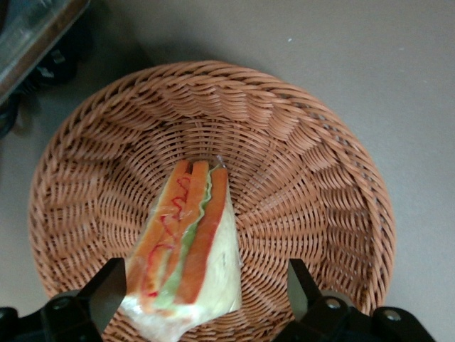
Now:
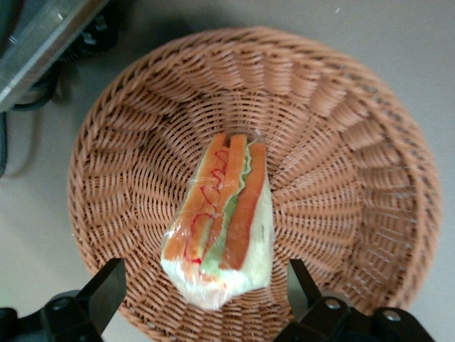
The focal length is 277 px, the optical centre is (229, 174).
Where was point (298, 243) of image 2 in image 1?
[267, 264]
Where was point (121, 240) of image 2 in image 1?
[88, 271]
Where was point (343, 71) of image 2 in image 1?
[293, 101]
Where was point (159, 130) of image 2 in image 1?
[123, 158]
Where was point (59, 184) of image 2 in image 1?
[23, 215]
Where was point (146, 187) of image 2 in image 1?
[113, 216]
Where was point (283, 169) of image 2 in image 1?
[246, 193]
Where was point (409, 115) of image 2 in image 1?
[357, 140]
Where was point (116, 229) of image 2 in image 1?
[83, 259]
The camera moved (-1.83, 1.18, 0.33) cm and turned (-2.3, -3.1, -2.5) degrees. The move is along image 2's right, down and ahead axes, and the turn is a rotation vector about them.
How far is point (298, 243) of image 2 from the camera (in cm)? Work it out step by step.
Match in image 1: (267, 264)
Lens distortion: small
Without the rotation = (267, 264) rotated by (2.3, 3.1, 2.5) degrees = (278, 254)
Shift in x = 278 − 298 = -20 px
Pixels from centre = 278 − 229 = 49 px
Depth = (focal length × move right − pixels from centre × move ahead) ÷ shift = (277 × (-1.83) − 49 × 0.33) ÷ (-20) = (-506.91 − 16.17) ÷ (-20) = -523.08 ÷ (-20) = 26.2 cm
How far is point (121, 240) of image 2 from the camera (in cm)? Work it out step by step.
Match in image 1: (88, 271)
Lens distortion: small
Without the rotation = (88, 271) rotated by (2.3, 3.1, 2.5) degrees = (104, 251)
Shift in x = 104 − 121 = -17 px
Pixels from centre = 104 − 229 = -125 px
Depth = (focal length × move right − pixels from centre × move ahead) ÷ shift = (277 × (-1.83) − (-125) × 0.33) ÷ (-17) = (-506.91 − (-41.25)) ÷ (-17) = -465.66 ÷ (-17) = 27.4 cm
